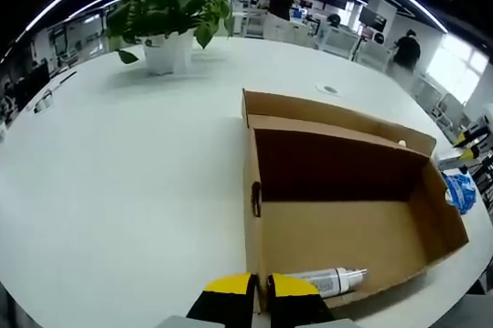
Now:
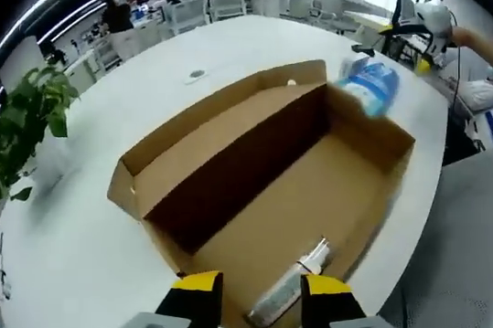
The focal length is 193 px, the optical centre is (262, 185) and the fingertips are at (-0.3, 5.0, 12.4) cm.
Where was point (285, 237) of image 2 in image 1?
[335, 246]
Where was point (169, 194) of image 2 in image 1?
[284, 131]
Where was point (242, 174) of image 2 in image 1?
[336, 173]
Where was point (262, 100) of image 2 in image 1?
[376, 138]
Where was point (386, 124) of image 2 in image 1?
[455, 215]
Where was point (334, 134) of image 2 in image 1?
[408, 202]
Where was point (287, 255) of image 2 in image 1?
[329, 260]
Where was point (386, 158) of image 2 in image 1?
[438, 245]
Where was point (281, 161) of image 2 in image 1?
[363, 190]
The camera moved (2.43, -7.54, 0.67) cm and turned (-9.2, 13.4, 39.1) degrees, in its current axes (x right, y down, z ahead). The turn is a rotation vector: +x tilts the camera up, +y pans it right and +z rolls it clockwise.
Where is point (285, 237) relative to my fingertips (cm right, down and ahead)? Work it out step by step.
Same point in image 1: (335, 246)
Lens distortion: small
Without the rotation = (335, 246) rotated by (9.2, -13.4, -39.1) degrees = (299, 173)
Disparity in y = 173 - 237 = -64 px
Pixels from centre = 173 - 185 = -12 px
Depth = (focal length * move down - pixels from centre * move ahead) / disparity = (193 * (-7.54) - (-12) * 0.67) / (-64) = (-1455.22 - (-8.04)) / (-64) = -1447.18 / (-64) = 22.6 cm
Right of the camera ≈ 2.8 cm
Down from the camera ≈ 6.3 cm
From the fingertips = (right, down, depth) - fingertips = (2.8, 6.3, 22.6) - (-0.3, 5.0, 12.4) = (3.1, 1.3, 10.2) cm
Would the fingertips close on that exact spot? no
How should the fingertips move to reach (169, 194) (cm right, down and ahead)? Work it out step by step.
Same point in image 1: (284, 131)
Lens distortion: small
Without the rotation = (284, 131) rotated by (9.2, -13.4, -39.1) degrees = (189, 110)
Disparity in y = 110 - 194 = -84 px
Pixels from centre = 110 - 185 = -75 px
Depth = (focal length * move down - pixels from centre * move ahead) / disparity = (193 * (-7.54) - (-75) * 0.67) / (-84) = (-1455.22 - (-50.25)) / (-84) = -1404.97 / (-84) = 16.7 cm
Right of the camera ≈ -8.7 cm
Down from the camera ≈ 0.8 cm
From the fingertips = (right, down, depth) - fingertips = (-8.7, 0.8, 16.7) - (-0.3, 5.0, 12.4) = (-8.4, -4.2, 4.3) cm
Would the fingertips close on that exact spot? no
